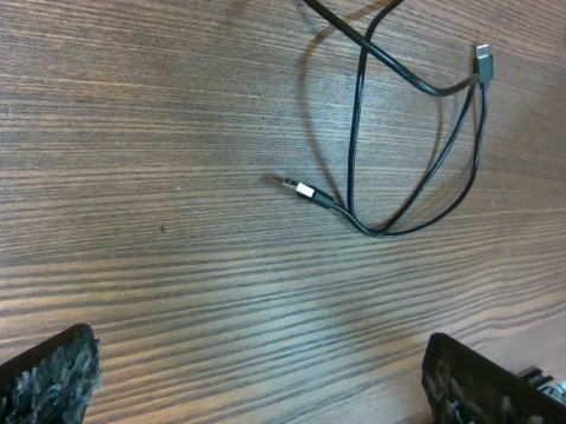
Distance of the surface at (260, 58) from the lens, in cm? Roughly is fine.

18 cm.

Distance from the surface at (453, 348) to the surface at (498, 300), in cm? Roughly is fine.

35 cm.

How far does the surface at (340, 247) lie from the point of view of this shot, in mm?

243 mm.

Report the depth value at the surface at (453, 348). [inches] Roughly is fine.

3 in.

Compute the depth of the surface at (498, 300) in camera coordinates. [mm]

384 mm.

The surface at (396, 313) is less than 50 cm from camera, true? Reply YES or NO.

YES.

